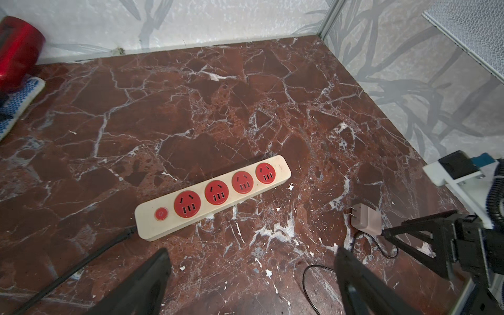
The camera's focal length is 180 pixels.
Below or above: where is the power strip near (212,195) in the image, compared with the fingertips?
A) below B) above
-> B
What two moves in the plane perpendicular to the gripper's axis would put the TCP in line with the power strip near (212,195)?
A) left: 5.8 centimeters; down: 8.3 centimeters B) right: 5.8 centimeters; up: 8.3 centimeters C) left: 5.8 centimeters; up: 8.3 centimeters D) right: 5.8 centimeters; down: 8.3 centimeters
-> A
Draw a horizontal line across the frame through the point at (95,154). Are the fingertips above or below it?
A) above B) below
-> B
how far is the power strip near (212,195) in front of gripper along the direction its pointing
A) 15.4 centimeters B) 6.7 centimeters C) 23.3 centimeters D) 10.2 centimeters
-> A
